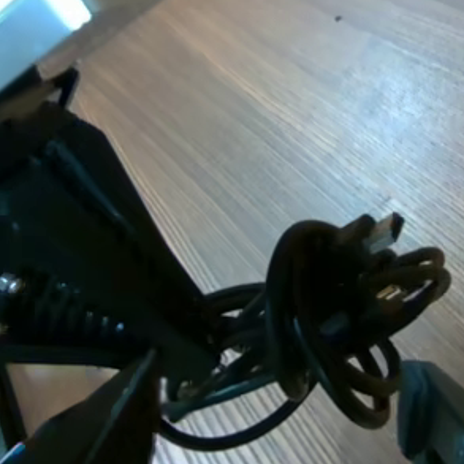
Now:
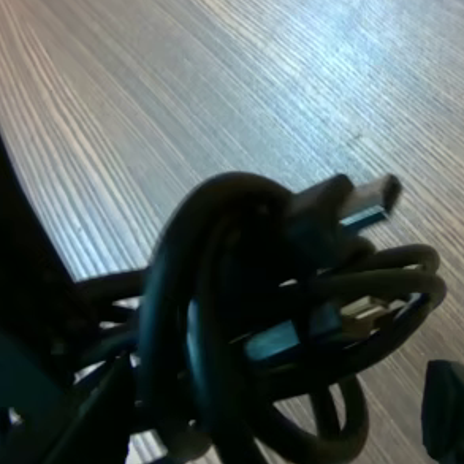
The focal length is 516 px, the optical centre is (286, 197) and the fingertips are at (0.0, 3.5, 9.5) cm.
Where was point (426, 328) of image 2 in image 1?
[460, 367]
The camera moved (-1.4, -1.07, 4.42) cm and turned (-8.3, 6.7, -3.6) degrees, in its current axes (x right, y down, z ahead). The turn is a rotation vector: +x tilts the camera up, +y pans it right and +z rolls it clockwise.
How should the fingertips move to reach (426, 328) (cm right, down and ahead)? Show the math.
Same point in image 1: (460, 367)
Lens distortion: small
Corrected for the turn = (460, 367) rotated by (8.3, -6.7, 3.6) degrees = (382, 292)
Parallax in x = 382 − 426 = -44 px
Pixels from centre = 382 − 286 = 96 px
Depth = (focal length × move right − pixels from centre × move ahead) ÷ parallax = (516 × (-1.4) − 96 × 4.42) ÷ (-44) = (-722.4 − 424.32) ÷ (-44) = -1146.72 ÷ (-44) = 26.1 cm
Right of the camera = (x − centre x) × depth ÷ focal length = (426 − 286) × 26.1 ÷ 516 = 7.1 cm
Down from the camera = (y − centre y) × depth ÷ focal length = (328 − 197) × 26.1 ÷ 516 = 6.6 cm
From the fingertips = (right, down, depth) − fingertips = (7.1, 6.6, 26.1) − (0.0, 3.5, 9.5) = (7.1, 3.1, 16.6) cm
Would closing now pinch that exact spot? no
